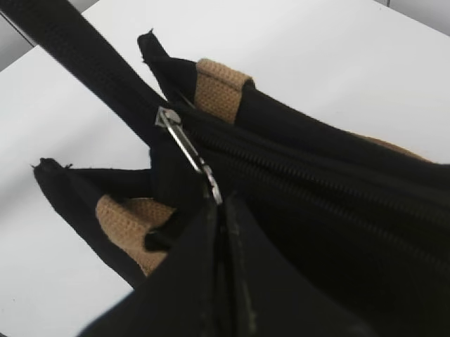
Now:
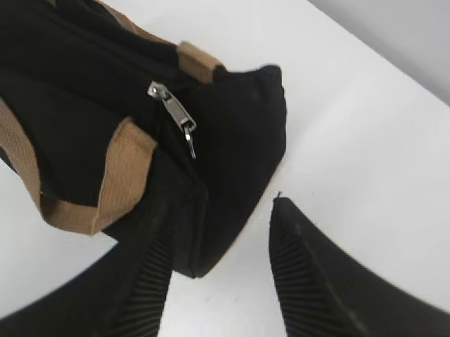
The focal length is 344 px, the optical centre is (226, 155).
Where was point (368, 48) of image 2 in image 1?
out of view
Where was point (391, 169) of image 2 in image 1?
out of view
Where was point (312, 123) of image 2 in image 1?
out of view
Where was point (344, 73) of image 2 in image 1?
out of view
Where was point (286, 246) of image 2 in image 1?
on the gripper
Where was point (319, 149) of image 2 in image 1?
out of view
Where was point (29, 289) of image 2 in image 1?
out of view
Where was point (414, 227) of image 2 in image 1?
out of view
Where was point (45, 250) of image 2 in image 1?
out of view
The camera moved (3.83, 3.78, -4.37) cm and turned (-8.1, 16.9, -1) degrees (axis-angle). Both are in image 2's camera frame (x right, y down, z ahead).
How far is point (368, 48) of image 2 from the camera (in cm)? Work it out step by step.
In image 1: out of view, so can't triangulate
Estimated depth ≈ 40.3 cm
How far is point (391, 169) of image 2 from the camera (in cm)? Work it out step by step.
In image 1: out of view, so can't triangulate
Estimated depth ≈ 35.2 cm
